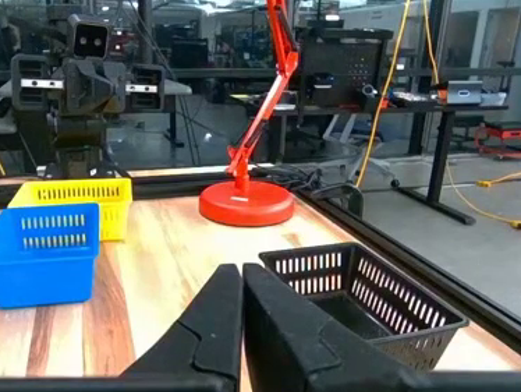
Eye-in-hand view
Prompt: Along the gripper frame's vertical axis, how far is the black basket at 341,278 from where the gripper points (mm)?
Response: Down: 188 mm

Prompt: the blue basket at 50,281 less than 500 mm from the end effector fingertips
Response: Yes

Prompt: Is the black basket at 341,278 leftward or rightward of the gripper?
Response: Right

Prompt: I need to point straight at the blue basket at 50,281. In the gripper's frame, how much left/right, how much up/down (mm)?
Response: Left: 159 mm / down: 171 mm

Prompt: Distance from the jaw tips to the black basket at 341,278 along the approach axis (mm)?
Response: 325 mm

